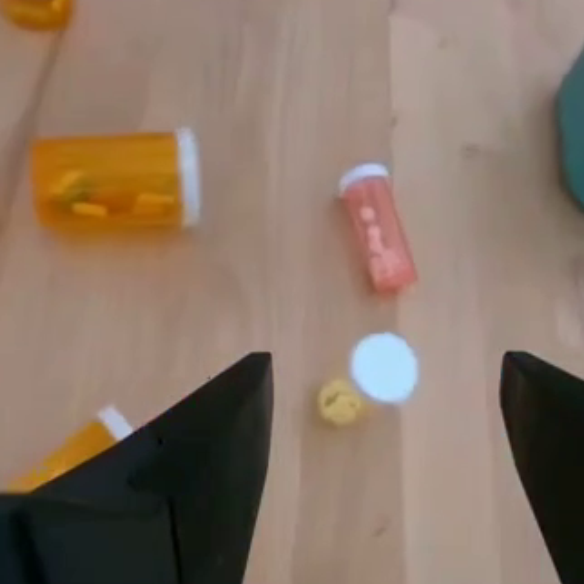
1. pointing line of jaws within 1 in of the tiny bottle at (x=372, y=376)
no
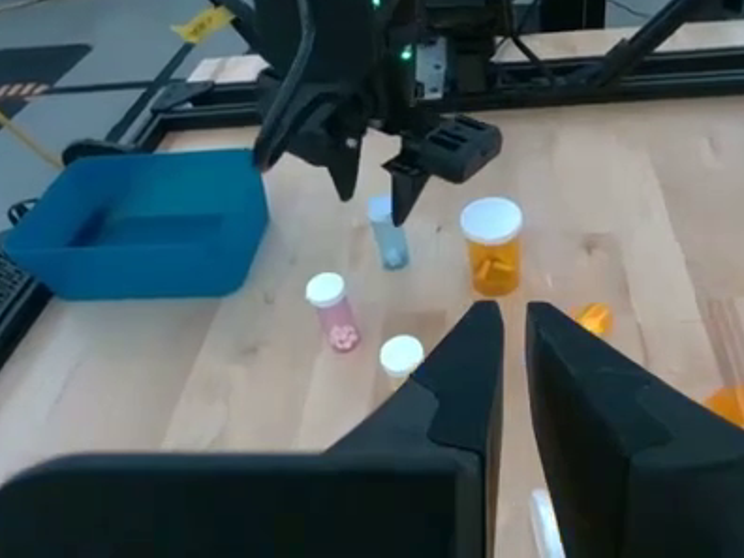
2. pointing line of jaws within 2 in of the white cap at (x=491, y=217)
no
